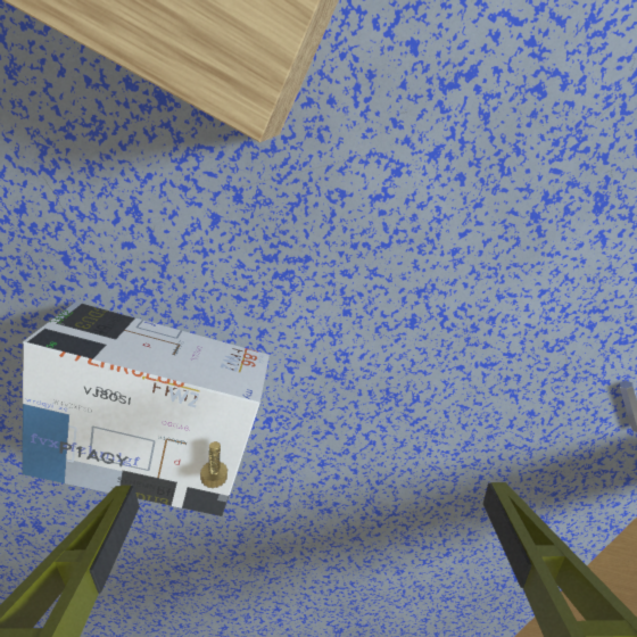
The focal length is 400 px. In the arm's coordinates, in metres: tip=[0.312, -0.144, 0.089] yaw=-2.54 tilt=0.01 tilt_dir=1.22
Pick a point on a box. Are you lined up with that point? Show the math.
Box: pixel (135, 406)
Where the gripper would land: (313, 304)
Offset right in the picture ≈ -0.091 m
Offset up in the picture ≈ -0.036 m
Picture right, in the arm's axes = (cos(yaw), sin(yaw)) = (cos(-2.54), sin(-2.54)) = (-0.824, -0.566)
Picture up, in the arm's axes = (-sin(yaw), cos(yaw)) = (0.566, -0.824)
Move = offset right × picture right + offset up × picture up = -0.091 × (-0.824, -0.566) + (-0.036) × (0.566, -0.824) = (0.055, 0.081) m
New position = tip + move = (0.312, -0.144) + (0.055, 0.081) = (0.367, -0.063) m
Distance to move = √(0.055² + 0.081²) = 0.098 m
Lined up (within 0.02 m)? 0.098 ≥ 0.02, so no
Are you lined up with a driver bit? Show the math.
Driver bit: pixel (629, 403)
Where the gripper would land: (313, 304)
Offset right in the picture ≈ 0.206 m
Offset up in the picture ≈ -0.066 m
Picture right, in the arm's axes = (cos(yaw), sin(yaw)) = (cos(-2.54), sin(-2.54)) = (-0.824, -0.566)
Picture up, in the arm's axes = (-sin(yaw), cos(yaw)) = (0.566, -0.824)
Move = offset right × picture right + offset up × picture up = 0.206 × (-0.824, -0.566) + (-0.066) × (0.566, -0.824) = (-0.207, -0.062) m
New position = tip + move = (0.312, -0.144) + (-0.207, -0.062) = (0.105, -0.206) m
Distance to move = √((-0.207)² + (-0.062)²) = 0.216 m
Lined up (within 0.02 m)? 0.216 ≥ 0.02, so no
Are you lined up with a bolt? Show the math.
Bolt: pixel (214, 469)
Where the gripper would land: (313, 304)
Offset right in the picture ≈ -0.053 m
Offset up in the picture ≈ -0.069 m
Picture right, in the arm's axes = (cos(yaw), sin(yaw)) = (cos(-2.54), sin(-2.54)) = (-0.824, -0.566)
Picture up, in the arm's axes = (-sin(yaw), cos(yaw)) = (0.566, -0.824)
Move = offset right × picture right + offset up × picture up = -0.053 × (-0.824, -0.566) + (-0.069) × (0.566, -0.824) = (0.005, 0.087) m
New position = tip + move = (0.312, -0.144) + (0.005, 0.087) = (0.317, -0.057) m
Distance to move = √(0.005² + 0.087²) = 0.087 m
Lined up (within 0.02 m)? 0.087 ≥ 0.02, so no
